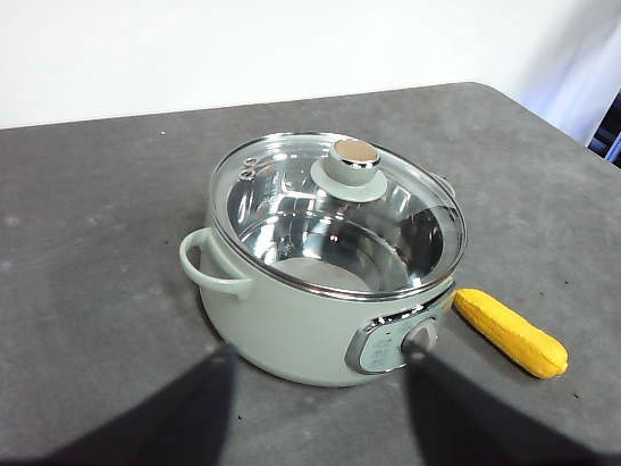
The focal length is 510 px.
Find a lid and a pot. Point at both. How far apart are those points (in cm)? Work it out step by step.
Lid: pixel (360, 238), depth ≈ 58.3 cm
Pot: pixel (329, 243), depth ≈ 59.4 cm
Gap in the image plane ≈ 3.5 cm
Depth gap = 59.4 - 58.3 = 1.1 cm
Distance = √(gap in the image plane² + depth gap²) = √(3.5² + 1.1²) = 3.7 cm
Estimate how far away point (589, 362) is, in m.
0.577
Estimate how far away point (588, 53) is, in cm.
137.8
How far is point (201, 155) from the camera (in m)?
0.732
